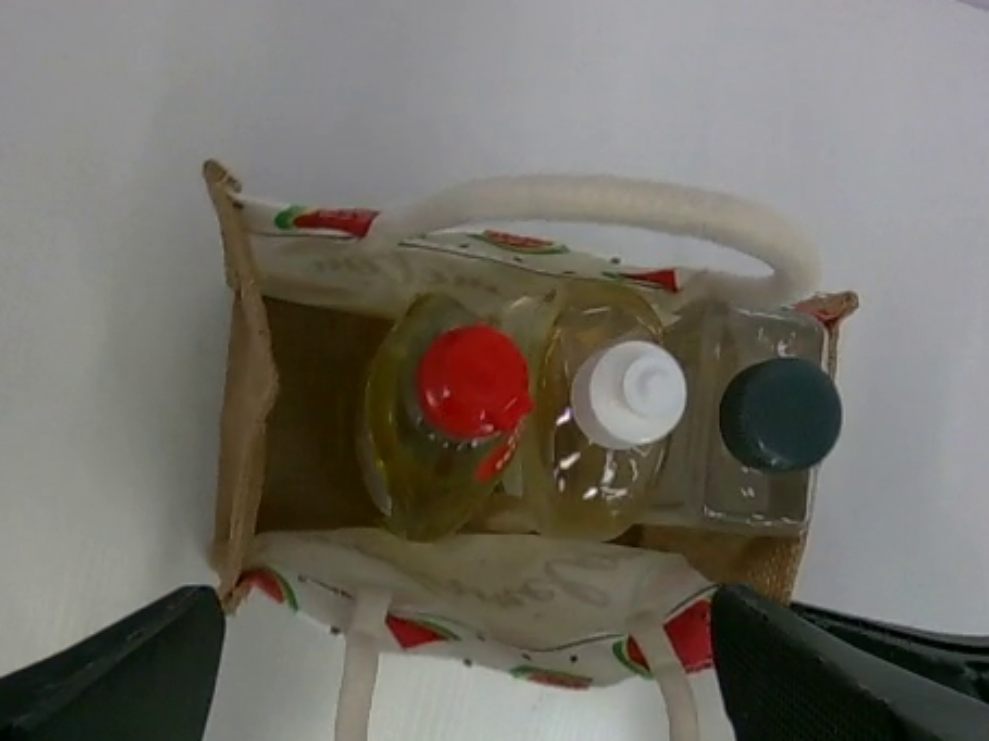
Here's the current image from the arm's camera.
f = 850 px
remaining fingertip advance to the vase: Not found.
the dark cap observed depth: 25.8 cm.
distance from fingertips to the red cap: 8.5 cm.
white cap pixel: (637,390)
